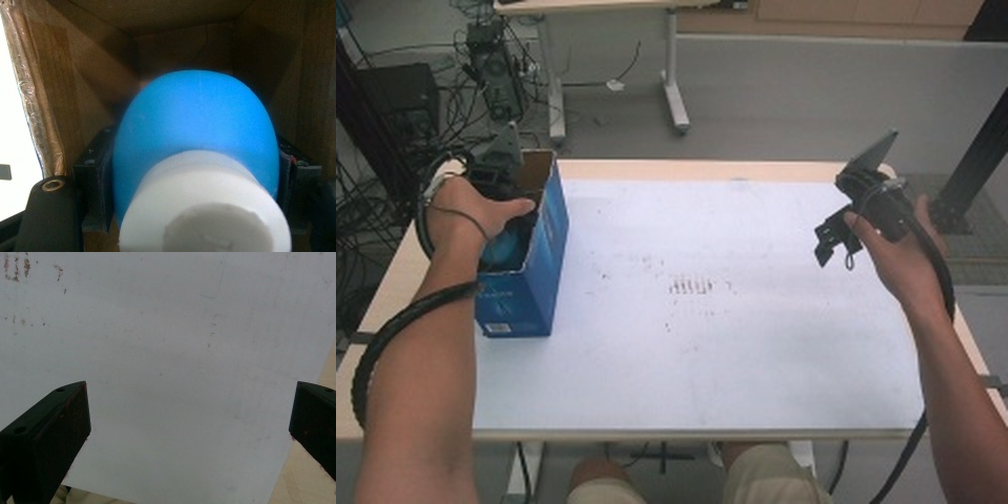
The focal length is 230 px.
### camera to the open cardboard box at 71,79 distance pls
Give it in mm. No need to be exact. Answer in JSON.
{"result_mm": 94}

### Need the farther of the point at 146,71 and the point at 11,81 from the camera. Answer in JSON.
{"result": "point at 11,81"}

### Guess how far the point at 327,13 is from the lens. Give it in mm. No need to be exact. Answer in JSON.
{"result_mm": 72}

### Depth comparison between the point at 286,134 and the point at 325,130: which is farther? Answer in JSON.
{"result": "point at 286,134"}

